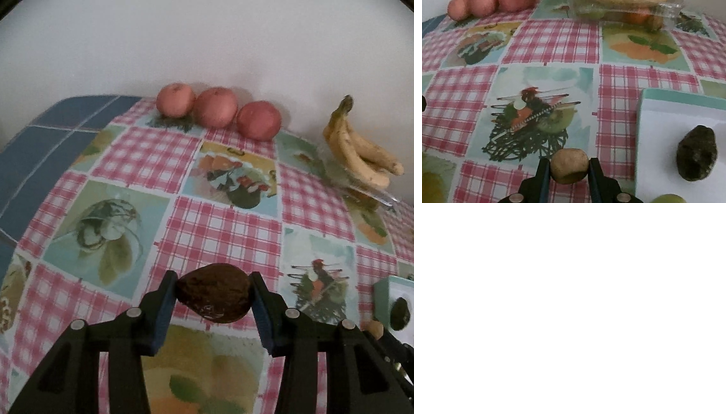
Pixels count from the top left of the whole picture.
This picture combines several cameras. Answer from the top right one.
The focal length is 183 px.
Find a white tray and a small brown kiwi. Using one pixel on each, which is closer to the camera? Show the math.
White tray: pixel (716, 114), depth ≈ 14.8 cm
Small brown kiwi: pixel (569, 165), depth ≈ 10.7 cm
Comparison: 10.7 < 14.8
Answer: small brown kiwi
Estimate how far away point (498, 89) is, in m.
0.200
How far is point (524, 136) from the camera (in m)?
0.167
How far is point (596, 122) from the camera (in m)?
0.169
